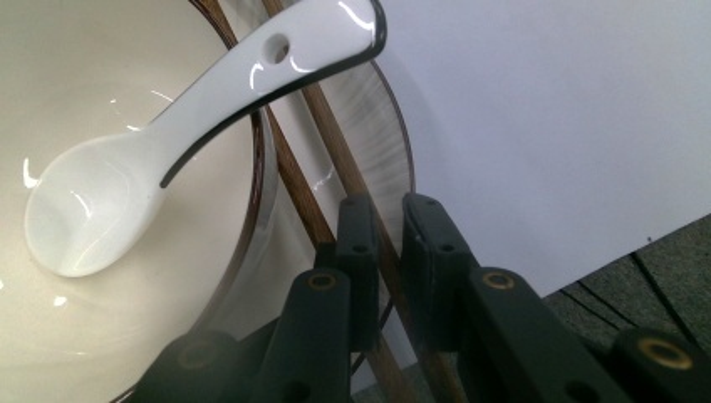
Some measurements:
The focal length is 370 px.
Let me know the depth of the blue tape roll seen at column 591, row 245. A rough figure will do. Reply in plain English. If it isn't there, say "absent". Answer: absent
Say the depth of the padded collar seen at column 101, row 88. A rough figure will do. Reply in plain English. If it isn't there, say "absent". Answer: absent
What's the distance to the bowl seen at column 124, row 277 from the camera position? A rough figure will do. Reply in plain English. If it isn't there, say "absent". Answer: Along the camera's viewing axis, the bowl seen at column 124, row 277 is 13 centimeters out.
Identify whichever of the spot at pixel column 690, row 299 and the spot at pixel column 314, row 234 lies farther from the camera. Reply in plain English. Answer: Depth comparison of the spot at pixel column 690, row 299 and the spot at pixel column 314, row 234: the farther is the spot at pixel column 690, row 299.
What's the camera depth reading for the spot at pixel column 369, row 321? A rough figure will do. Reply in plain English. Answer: The image puts the spot at pixel column 369, row 321 at a depth of 8 centimeters.
